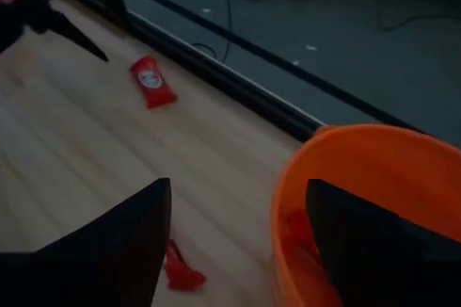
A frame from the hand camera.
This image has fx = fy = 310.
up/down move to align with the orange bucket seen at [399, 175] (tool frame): 0.043 meters down
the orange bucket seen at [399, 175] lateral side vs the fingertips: right
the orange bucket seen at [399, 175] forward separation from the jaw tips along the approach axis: 0.097 meters
